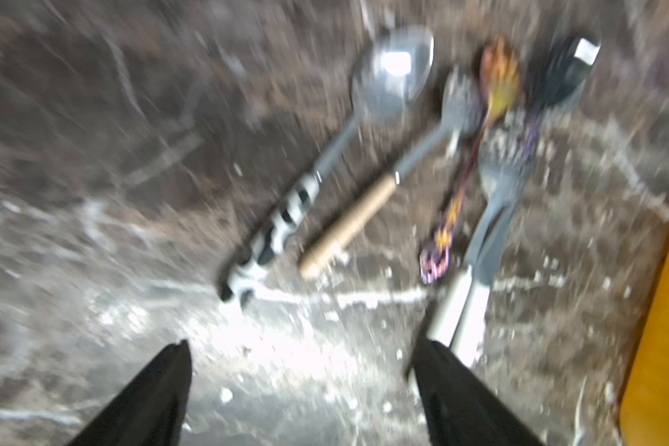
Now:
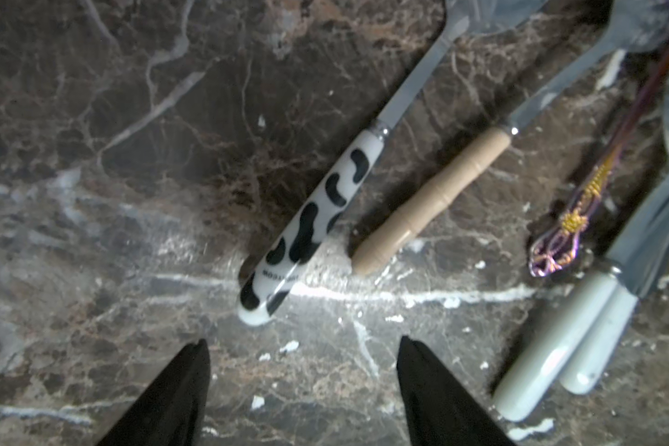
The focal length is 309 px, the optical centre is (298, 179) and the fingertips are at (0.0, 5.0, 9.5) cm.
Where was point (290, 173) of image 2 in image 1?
[257, 207]
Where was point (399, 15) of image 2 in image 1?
[325, 107]
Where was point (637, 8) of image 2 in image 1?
[460, 107]
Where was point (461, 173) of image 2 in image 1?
[368, 203]
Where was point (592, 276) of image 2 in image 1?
[457, 273]
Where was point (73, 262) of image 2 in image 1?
[89, 273]
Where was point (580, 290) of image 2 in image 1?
[451, 285]
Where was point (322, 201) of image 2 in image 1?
[279, 222]
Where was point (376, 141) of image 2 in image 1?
[313, 182]
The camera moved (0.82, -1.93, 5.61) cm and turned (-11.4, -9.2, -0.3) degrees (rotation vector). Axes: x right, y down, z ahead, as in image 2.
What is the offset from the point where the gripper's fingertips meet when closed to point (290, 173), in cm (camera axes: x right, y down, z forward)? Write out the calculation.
Same point in image 1: (257, 207)
Lens distortion: small, but non-square pixels can throw off triangulation
Depth by eye: about 12.0 cm
Right of the camera = (x - centre x) * depth / focal length = (290 - 298) * 12.0 / 309 = -0.3 cm
Down from the camera = (y - centre y) * depth / focal length = (173 - 179) * 12.0 / 309 = -0.2 cm
Offset = (right, down, depth) - fingertips = (-0.3, -0.2, 12.0) - (0.0, 5.0, 9.5) = (-0.3, -5.2, 2.5) cm
Between the fingers? no
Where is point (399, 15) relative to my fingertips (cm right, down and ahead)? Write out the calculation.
Same point in image 1: (325, 107)
Lens distortion: small, but non-square pixels can throw off triangulation
Depth by eye: about 11.2 cm
Right of the camera: about 3.7 cm
Down from the camera: about -5.6 cm
Offset = (right, down, depth) - fingertips = (3.7, -5.6, 11.2) - (0.0, 5.0, 9.5) = (3.7, -10.6, 1.7) cm
Between the fingers? no
